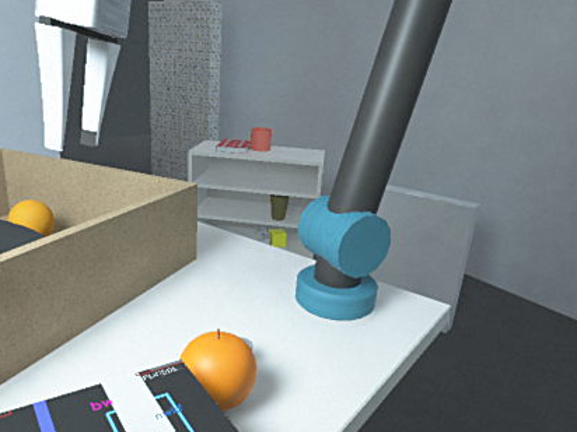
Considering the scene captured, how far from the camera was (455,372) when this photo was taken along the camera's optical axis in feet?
6.164

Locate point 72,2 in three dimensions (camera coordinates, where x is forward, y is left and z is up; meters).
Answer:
(0.369, 0.165, 0.162)

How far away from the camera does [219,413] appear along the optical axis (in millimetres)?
335

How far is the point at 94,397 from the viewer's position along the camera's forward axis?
336mm

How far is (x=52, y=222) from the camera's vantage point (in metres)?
0.743

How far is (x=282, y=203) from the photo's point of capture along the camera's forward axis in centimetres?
206.4

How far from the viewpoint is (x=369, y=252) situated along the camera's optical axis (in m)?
0.594

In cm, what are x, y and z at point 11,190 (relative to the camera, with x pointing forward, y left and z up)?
(84.0, 49.2, 4.4)

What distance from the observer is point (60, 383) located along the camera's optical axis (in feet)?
1.457

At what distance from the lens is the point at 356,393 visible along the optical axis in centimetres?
47.5

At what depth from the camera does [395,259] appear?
2202 millimetres
